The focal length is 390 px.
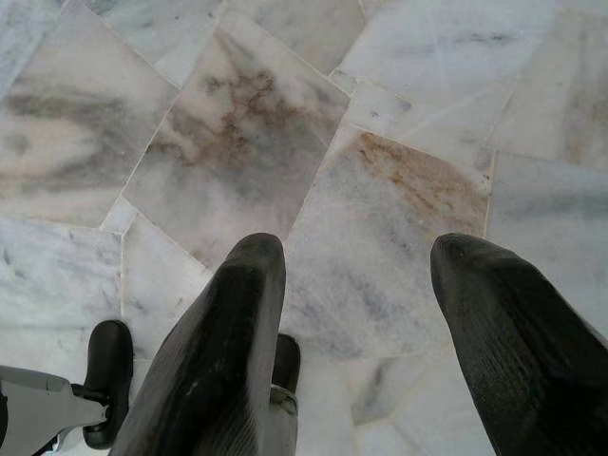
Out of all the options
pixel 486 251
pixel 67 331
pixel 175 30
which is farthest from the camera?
pixel 175 30

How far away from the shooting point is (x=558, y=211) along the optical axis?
709 millimetres

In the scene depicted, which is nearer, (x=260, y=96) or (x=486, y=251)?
(x=486, y=251)

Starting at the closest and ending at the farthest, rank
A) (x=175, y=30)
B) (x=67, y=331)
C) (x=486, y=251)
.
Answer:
1. (x=486, y=251)
2. (x=67, y=331)
3. (x=175, y=30)

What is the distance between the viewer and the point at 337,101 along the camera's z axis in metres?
0.745

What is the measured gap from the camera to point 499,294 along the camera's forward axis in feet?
0.220

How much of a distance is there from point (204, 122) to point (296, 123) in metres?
0.178

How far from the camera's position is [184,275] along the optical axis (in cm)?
68.4

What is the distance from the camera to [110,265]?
69.0 cm

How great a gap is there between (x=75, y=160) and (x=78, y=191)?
0.209 feet

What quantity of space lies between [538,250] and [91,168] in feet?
2.751

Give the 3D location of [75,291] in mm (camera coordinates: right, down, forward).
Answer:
(-406, 106, 683)

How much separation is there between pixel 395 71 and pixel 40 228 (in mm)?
736

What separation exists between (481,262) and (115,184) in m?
0.756

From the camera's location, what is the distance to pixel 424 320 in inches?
26.06

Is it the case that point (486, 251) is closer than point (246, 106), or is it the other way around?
point (486, 251)

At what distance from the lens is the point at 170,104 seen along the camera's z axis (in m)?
0.748

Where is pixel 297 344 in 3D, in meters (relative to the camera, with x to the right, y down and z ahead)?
(-0.011, 0.194, 0.661)

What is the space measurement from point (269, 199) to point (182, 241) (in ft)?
0.567

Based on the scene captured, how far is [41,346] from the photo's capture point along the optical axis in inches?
26.29

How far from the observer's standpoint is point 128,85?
75.8 centimetres

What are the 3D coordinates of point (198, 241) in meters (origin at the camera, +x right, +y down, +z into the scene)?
(-0.191, 0.020, 0.695)

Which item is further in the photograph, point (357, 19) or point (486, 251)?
point (357, 19)
